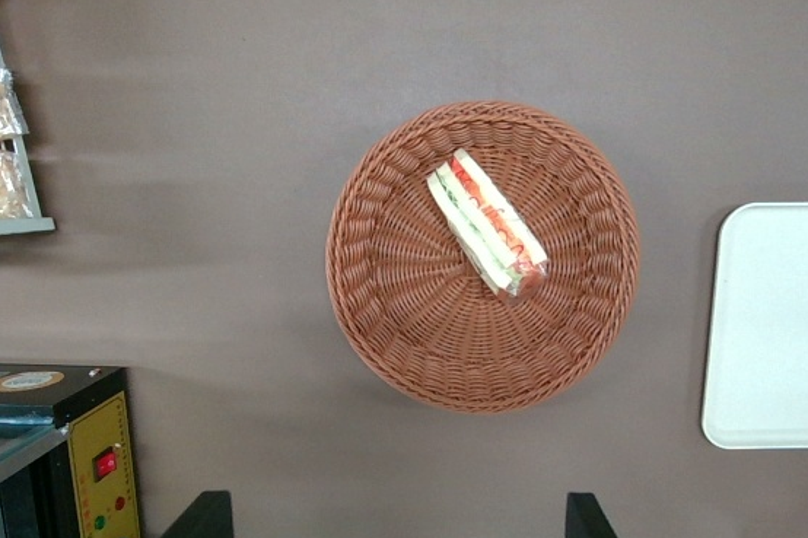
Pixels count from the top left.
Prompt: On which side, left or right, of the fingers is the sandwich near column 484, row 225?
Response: Right.

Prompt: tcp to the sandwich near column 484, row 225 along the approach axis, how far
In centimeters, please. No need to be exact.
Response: Roughly 33 centimeters ahead of the tips.

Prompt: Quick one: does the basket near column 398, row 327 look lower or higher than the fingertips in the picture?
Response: In the picture, the basket near column 398, row 327 appears higher than the fingertips.

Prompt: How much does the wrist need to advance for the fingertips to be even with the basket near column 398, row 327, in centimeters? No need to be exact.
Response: About 42 centimeters.

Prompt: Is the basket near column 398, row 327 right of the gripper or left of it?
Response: Left, I think.

